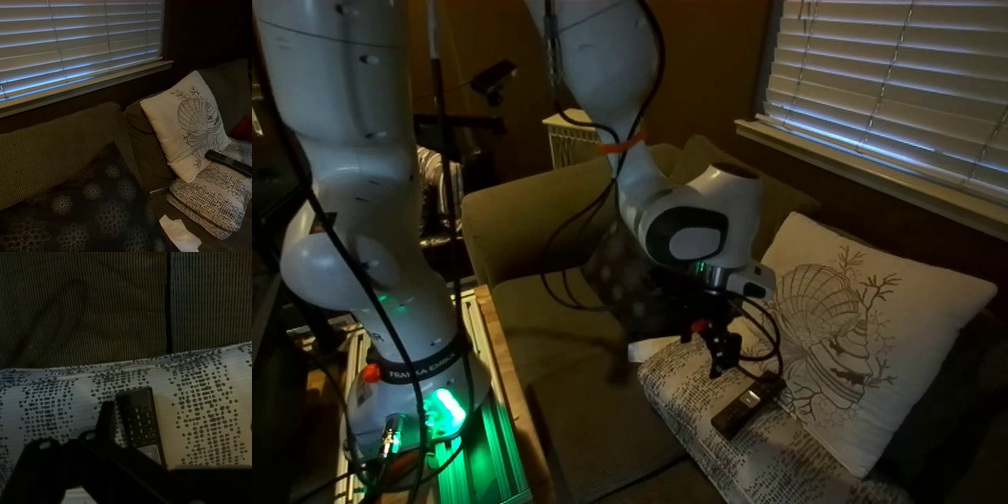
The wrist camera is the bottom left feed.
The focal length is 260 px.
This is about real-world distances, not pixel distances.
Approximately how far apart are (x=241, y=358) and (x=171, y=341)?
176mm

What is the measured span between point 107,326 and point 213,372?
0.242 metres

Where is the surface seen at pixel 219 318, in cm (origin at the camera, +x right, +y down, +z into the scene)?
(17.3, -11.0, 46.5)

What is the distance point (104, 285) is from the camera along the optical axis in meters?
0.492

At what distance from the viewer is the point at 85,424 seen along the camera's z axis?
384 millimetres

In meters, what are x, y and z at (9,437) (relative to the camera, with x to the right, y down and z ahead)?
(-0.184, 0.094, 0.415)

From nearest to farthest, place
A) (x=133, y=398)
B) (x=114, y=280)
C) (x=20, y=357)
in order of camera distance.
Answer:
1. (x=133, y=398)
2. (x=114, y=280)
3. (x=20, y=357)

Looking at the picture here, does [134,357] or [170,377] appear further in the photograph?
[134,357]

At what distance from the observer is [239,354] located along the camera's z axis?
37.0cm

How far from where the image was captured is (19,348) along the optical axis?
550mm

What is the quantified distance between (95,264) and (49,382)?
0.235 metres

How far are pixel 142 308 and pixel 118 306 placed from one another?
46mm

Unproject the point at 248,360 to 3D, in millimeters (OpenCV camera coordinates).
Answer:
(175, -25, 361)

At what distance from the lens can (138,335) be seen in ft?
1.688

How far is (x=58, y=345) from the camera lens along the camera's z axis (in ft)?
1.771

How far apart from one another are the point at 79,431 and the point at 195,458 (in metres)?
0.175

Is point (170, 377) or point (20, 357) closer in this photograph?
point (170, 377)

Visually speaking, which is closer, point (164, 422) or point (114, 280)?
point (164, 422)

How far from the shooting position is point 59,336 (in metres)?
0.534

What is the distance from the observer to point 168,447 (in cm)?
35.6

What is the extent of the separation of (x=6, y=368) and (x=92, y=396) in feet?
0.826

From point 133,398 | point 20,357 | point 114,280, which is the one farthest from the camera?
point 20,357

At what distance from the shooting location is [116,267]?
18.88 inches
